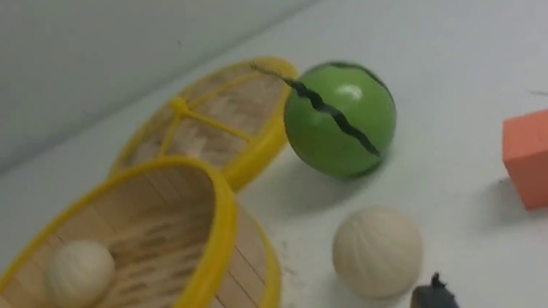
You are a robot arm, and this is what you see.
What depth does the camera see the spot at (118, 132) at? A rough figure will do.
78 cm.

Work out whether the spot at (525, 225) or the spot at (271, 267) is the more distant one.
The spot at (271, 267).

Has the spot at (79, 88) got more than 49 cm of space between it and the camera? (yes/no)
Yes.

Camera-to-spot at (236, 118) range? A rough figure will do.
58 cm.

